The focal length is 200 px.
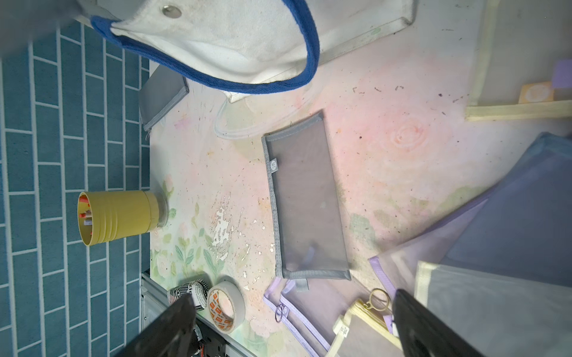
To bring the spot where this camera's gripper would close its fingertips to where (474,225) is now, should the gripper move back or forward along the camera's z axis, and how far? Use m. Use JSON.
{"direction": "forward", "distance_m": 0.095}

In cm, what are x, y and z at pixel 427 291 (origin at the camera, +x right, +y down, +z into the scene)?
(13.9, 10.0, 20.2)

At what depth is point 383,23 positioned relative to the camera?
25.0cm

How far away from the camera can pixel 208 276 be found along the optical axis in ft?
1.548

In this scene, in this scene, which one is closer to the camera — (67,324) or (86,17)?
(86,17)

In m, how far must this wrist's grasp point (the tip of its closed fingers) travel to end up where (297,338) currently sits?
0.315

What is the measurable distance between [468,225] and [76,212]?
31.28 inches

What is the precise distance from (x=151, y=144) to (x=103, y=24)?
50.3 cm

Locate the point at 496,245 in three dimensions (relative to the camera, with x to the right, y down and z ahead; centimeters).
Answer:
(18.9, 5.1, 18.3)

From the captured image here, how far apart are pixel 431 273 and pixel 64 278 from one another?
793 millimetres

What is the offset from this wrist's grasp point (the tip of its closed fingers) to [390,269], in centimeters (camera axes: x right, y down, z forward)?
(12.3, 4.5, 15.0)

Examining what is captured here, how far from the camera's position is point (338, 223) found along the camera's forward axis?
30.0 centimetres

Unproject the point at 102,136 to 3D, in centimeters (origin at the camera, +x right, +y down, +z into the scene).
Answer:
(-51.0, -12.4, 55.1)

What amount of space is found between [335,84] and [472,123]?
16.9 centimetres

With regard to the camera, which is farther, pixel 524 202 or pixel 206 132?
pixel 206 132

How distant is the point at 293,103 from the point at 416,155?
0.194 meters

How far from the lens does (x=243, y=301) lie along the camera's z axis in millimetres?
412

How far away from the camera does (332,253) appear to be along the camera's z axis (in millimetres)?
307

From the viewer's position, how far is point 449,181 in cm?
22.9

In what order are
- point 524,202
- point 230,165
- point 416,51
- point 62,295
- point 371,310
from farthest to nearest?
point 62,295, point 230,165, point 371,310, point 416,51, point 524,202

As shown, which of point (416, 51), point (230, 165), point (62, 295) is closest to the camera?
point (416, 51)

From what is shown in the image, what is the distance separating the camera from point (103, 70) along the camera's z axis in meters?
0.541

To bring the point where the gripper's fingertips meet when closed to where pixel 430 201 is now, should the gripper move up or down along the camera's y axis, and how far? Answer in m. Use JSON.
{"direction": "up", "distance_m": 0.032}

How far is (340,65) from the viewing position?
290 millimetres

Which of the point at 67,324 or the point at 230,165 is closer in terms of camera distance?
the point at 230,165

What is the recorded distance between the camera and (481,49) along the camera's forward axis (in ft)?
0.693

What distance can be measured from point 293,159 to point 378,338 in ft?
0.886
